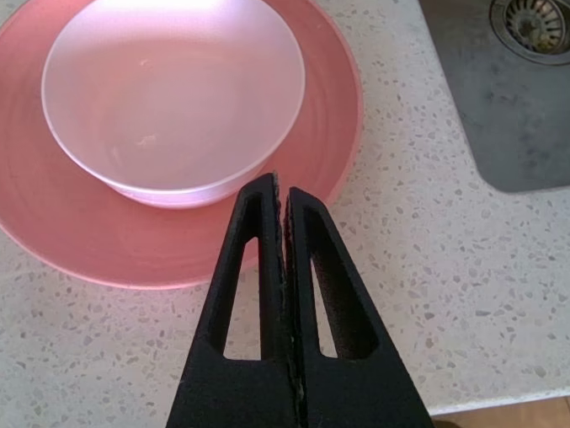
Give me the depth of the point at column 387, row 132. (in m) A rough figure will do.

0.31 m, roughly.

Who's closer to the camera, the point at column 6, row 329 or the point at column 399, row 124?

The point at column 6, row 329, by the look of it.

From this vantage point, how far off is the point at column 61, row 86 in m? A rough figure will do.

It's 0.25 m away.

